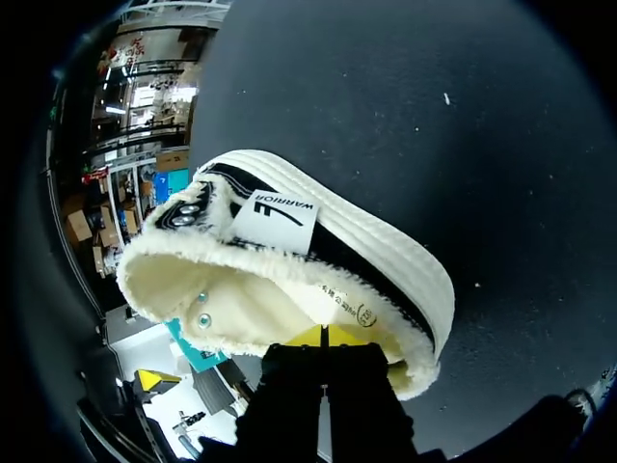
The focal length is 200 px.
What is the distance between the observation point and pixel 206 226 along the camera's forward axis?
74 mm

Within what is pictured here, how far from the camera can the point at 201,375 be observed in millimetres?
2072

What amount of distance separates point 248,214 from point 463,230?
0.330ft

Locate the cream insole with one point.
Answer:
(336,301)

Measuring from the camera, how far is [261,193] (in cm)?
9.9

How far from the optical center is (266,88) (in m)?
0.138

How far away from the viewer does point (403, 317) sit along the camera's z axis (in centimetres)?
6.2

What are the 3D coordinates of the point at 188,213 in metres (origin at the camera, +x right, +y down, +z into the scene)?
(-0.066, -0.016, 0.084)

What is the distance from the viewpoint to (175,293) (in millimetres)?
98

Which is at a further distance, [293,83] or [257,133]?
[257,133]

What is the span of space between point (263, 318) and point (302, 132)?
0.424 ft

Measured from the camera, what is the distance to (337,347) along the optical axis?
3.04 inches

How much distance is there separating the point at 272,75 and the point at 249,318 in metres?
0.199

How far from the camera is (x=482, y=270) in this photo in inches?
2.97

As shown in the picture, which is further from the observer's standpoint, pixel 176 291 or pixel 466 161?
pixel 176 291

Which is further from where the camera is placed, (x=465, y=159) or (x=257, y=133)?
(x=257, y=133)

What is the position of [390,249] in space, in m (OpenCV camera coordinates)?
(0.031, 0.002, 0.088)
